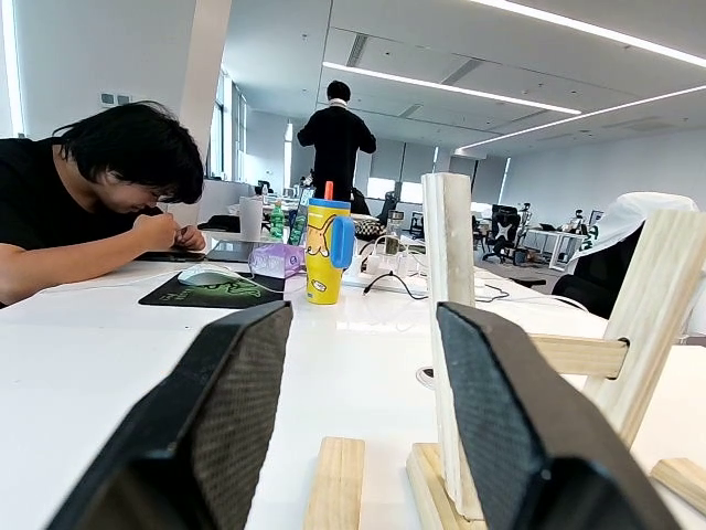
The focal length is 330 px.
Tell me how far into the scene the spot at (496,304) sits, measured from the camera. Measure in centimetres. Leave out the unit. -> 83.2
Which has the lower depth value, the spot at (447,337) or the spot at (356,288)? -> spot at (447,337)
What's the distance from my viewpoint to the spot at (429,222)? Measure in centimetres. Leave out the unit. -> 20.3
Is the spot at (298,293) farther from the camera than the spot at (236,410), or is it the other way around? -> spot at (298,293)
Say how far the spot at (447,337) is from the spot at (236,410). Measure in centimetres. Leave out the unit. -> 5.6
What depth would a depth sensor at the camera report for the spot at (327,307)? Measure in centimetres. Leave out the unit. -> 66.9
